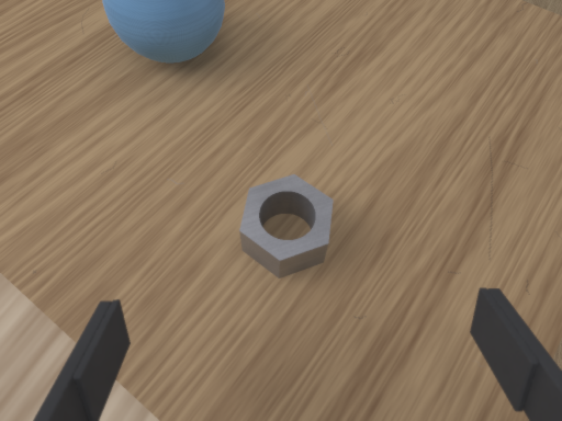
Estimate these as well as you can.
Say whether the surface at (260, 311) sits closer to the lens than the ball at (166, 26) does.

Yes

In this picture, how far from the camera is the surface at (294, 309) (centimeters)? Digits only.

19.1

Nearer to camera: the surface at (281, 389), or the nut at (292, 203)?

surface at (281, 389)

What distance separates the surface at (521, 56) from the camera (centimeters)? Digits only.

27.7

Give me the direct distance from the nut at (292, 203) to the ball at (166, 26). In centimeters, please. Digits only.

11.3

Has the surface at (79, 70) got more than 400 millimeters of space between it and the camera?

No

